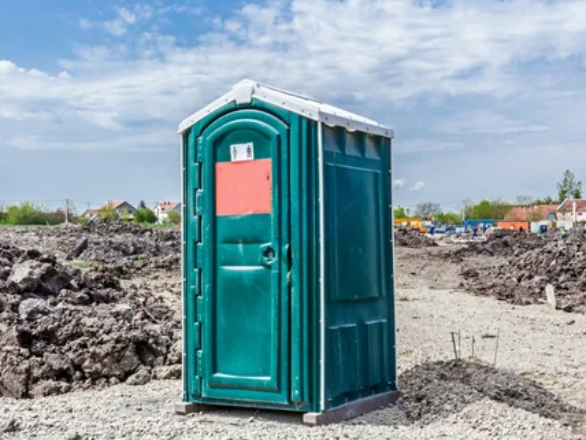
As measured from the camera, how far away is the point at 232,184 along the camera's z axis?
6.67 m

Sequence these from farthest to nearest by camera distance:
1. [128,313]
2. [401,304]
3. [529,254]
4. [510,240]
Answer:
[510,240], [529,254], [401,304], [128,313]

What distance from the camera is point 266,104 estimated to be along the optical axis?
6540mm

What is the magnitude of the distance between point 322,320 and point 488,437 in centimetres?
138

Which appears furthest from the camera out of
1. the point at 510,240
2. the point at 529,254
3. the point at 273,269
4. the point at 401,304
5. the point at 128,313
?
the point at 510,240

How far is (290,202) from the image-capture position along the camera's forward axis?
20.9 feet

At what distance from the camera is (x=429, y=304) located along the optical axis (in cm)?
1684

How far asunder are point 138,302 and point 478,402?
19.7 feet

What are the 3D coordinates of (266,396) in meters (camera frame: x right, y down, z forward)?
(-0.19, 1.29, 6.52)

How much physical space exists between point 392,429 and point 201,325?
1.63 metres

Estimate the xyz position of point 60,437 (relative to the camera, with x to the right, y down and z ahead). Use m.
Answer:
(-1.55, 1.45, 5.97)

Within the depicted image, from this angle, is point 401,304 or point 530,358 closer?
point 530,358

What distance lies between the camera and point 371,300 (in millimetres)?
7017

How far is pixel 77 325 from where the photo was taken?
8.74 m

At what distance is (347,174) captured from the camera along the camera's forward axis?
666 cm

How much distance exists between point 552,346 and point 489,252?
2454cm

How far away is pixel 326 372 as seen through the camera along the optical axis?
6.38 m

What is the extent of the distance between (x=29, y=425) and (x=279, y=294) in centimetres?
197

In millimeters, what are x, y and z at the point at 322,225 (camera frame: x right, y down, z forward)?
(207, 38, 6279)

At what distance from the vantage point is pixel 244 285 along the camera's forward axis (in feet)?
21.6

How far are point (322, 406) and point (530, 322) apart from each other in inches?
355

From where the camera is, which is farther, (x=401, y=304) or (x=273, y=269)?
(x=401, y=304)

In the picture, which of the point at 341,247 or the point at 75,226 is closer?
the point at 341,247
